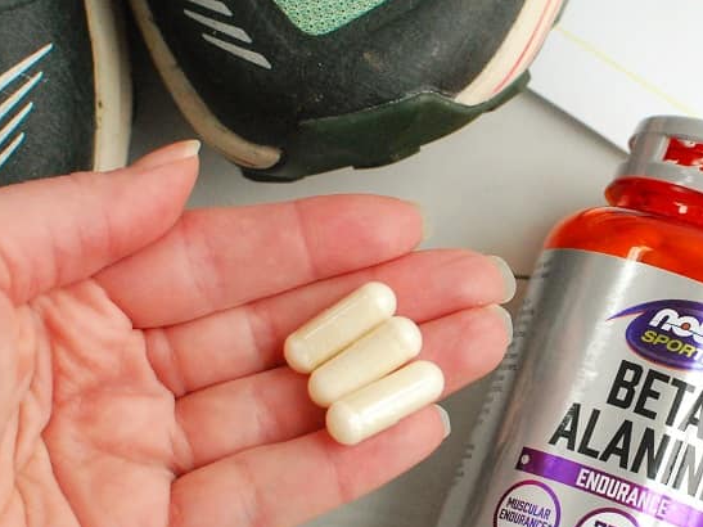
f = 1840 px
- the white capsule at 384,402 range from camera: 34.7 centimeters
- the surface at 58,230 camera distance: 32.1 centimeters
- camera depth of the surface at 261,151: 36.9 centimeters
